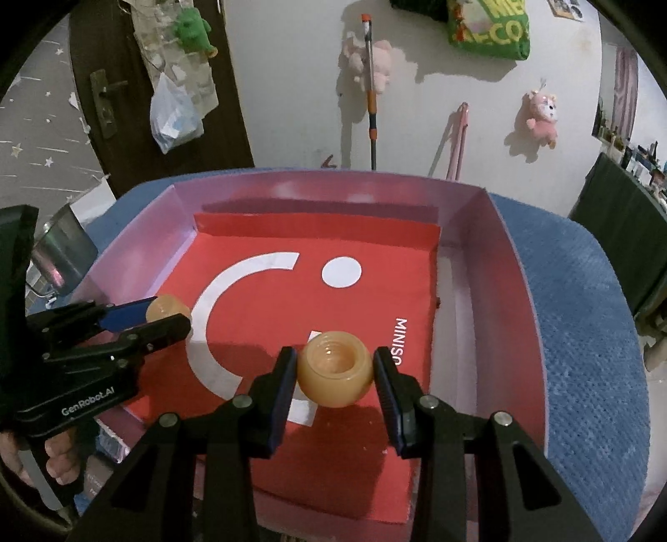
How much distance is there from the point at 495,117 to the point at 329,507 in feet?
4.16

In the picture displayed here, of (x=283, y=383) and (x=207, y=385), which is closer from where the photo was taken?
(x=283, y=383)

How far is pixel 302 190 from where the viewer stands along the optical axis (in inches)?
8.33

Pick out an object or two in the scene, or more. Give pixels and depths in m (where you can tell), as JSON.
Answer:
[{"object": "pink box", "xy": [517, 317], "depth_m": 0.106}, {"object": "mop handle", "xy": [371, 96], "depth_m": 0.763}, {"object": "blue textured cover", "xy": [583, 342]}, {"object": "metal pot", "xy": [62, 250]}]

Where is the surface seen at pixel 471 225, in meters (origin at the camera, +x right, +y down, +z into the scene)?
(0.113, -0.053, 0.186)

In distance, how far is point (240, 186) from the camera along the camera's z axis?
221mm

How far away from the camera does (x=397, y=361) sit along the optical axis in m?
0.16

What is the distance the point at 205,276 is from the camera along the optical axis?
0.22 metres

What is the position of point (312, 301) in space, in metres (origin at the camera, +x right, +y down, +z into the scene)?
(-0.017, 0.009, 0.195)

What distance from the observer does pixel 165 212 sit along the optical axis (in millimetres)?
229

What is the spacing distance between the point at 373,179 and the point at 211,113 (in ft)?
3.68

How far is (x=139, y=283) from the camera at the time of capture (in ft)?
0.68

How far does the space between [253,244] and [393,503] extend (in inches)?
9.48

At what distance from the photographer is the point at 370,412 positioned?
13.7cm

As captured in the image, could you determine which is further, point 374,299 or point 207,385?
point 374,299

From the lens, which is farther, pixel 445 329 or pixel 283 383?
pixel 445 329

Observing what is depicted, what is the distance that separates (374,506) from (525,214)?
0.35 m

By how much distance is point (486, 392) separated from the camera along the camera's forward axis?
0.12 metres
